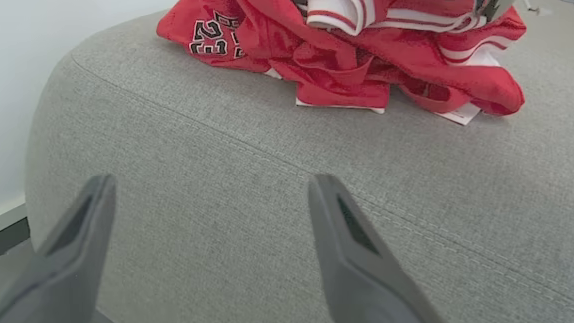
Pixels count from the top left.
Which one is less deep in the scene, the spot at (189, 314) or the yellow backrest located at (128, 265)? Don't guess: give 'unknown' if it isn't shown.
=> unknown
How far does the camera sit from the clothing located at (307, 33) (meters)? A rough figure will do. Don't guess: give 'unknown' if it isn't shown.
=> Around 0.33 m
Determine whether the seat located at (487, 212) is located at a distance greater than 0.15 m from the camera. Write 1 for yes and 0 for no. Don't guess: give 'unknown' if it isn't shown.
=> 1
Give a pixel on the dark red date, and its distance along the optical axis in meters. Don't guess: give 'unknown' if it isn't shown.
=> unknown
